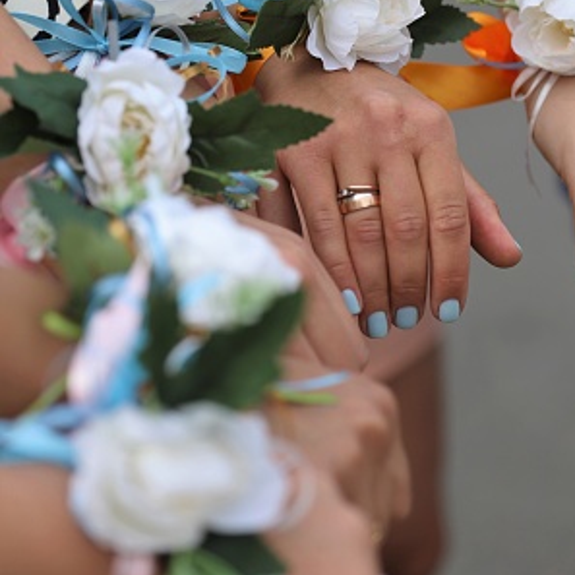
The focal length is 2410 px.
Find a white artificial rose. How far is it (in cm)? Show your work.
Pixel: (175, 477)
Edges: (70, 486), (283, 471)
Apparent size = sqrt((283 - 70)^2 + (486 - 471)^2) = 214 px
Physical size: about 5.7 cm
Distance = focal length * physical size / apparent size = 2410 * 5.7 / 214 = 64.2 cm
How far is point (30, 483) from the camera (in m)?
0.657
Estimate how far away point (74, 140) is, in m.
0.762
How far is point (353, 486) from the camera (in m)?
0.696
